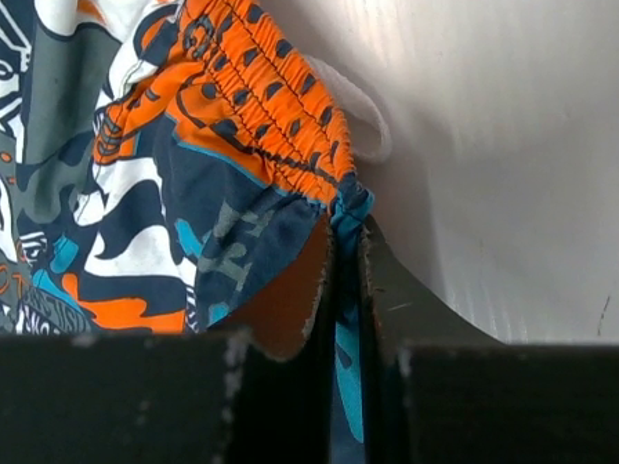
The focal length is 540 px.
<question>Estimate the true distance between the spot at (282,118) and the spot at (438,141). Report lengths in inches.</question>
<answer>2.0</answer>
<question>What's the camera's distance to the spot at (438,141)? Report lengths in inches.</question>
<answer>6.0</answer>
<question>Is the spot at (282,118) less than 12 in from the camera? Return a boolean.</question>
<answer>true</answer>
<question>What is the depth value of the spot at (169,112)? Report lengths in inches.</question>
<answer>8.6</answer>
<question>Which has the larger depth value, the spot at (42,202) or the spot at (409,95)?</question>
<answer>spot at (42,202)</answer>
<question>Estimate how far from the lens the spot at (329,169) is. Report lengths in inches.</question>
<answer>6.4</answer>
